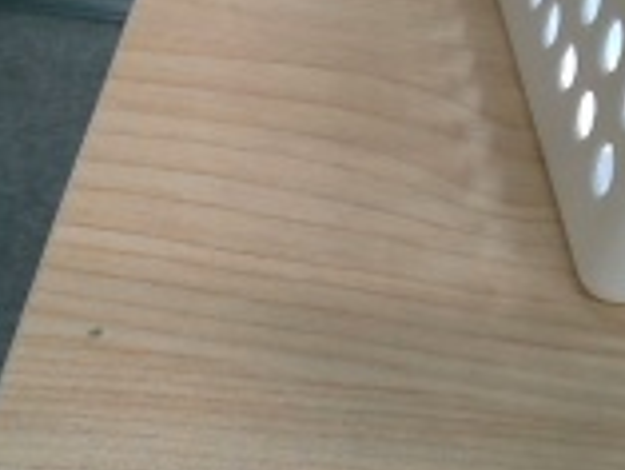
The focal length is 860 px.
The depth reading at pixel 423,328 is 14.9 cm.
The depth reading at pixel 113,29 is 125.4 cm.
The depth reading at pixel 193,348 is 13.8 cm.
